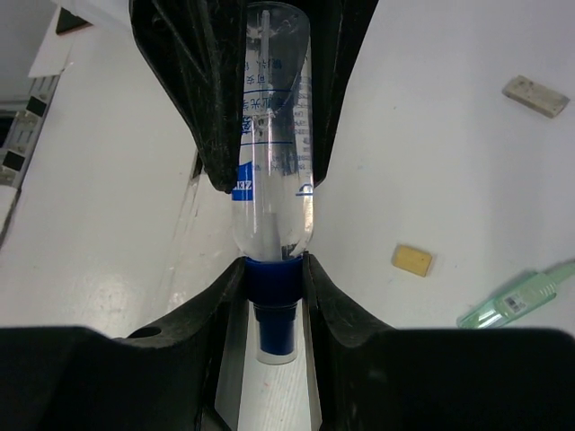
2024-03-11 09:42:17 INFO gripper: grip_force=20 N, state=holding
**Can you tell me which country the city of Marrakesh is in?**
Marrakesh is in Morocco.

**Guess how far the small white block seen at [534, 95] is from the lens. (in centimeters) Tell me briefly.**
About 34.9 cm from the camera.

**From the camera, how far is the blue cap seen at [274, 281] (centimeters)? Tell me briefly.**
About 13.1 cm.

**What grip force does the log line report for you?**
The log line reports a grip force of 20 N.

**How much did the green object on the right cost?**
I can't tell what the green object cost from the photo.

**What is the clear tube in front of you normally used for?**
Holding liquids or samples

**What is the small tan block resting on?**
A white tabletop

